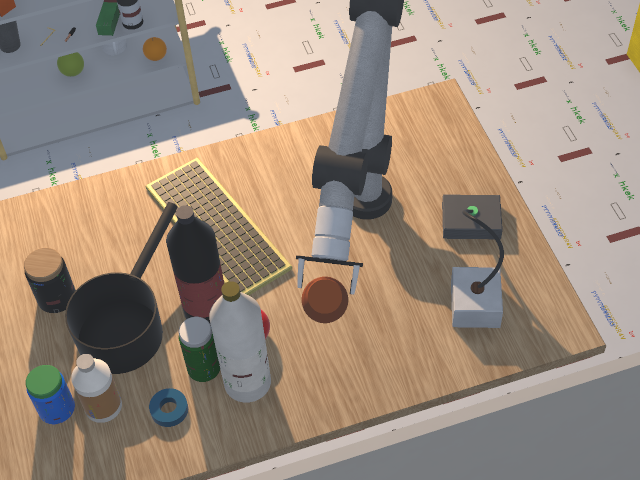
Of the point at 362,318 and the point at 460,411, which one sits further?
the point at 362,318

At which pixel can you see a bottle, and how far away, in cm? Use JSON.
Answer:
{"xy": [195, 263], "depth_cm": 196.9}

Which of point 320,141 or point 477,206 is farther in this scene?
point 320,141

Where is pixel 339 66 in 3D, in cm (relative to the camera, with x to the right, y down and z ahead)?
(6.2, -55.4, 354.2)

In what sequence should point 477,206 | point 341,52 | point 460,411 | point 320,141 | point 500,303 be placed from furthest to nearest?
point 341,52, point 320,141, point 477,206, point 500,303, point 460,411

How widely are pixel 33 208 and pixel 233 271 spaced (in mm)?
469

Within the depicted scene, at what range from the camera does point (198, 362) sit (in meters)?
2.009

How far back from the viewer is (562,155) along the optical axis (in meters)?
3.289

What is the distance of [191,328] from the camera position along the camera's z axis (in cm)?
198.0

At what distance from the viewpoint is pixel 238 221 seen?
89.57 inches

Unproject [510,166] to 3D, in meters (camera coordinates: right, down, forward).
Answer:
(0.561, -0.217, 3.271)

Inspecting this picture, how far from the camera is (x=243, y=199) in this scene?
2.329 metres

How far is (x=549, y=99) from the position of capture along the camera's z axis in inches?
134.78

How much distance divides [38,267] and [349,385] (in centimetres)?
62.5

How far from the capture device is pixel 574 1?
12.071 feet

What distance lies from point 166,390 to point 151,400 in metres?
0.033

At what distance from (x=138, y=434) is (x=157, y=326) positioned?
0.204m

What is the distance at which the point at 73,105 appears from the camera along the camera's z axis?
11.374 feet
